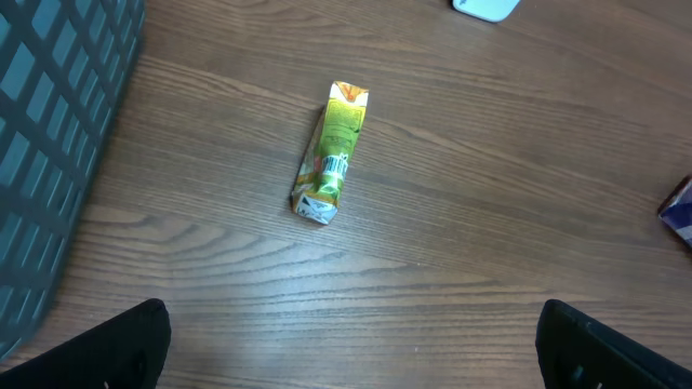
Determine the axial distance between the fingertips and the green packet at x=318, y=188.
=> Approx. 20.9 cm
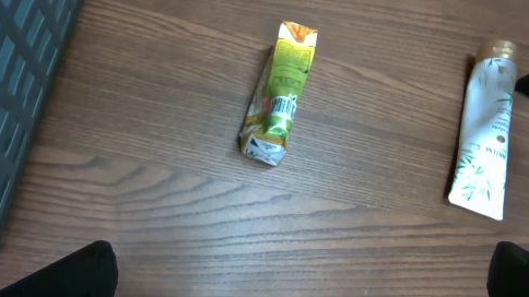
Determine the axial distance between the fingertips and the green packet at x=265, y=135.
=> Approx. 20.7 cm
